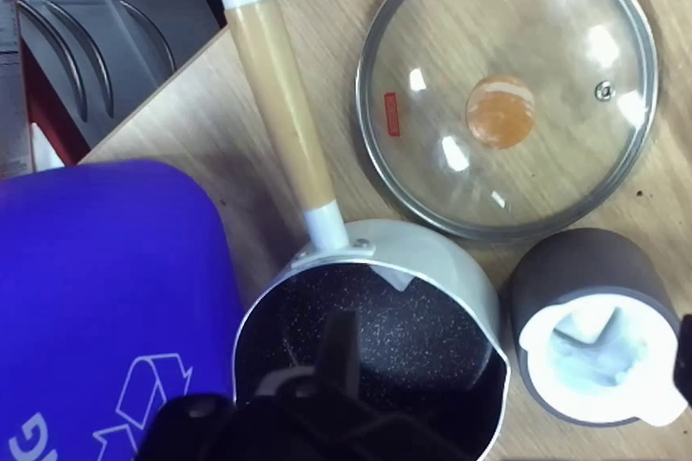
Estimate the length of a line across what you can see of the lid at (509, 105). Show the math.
Actual size ≈ 17.6 cm
Edge pixels: (358, 105), (654, 105)
Size in the image = 654 − 358 = 296 px
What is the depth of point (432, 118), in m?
0.365
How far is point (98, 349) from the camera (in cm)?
26.4
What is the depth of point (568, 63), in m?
0.343
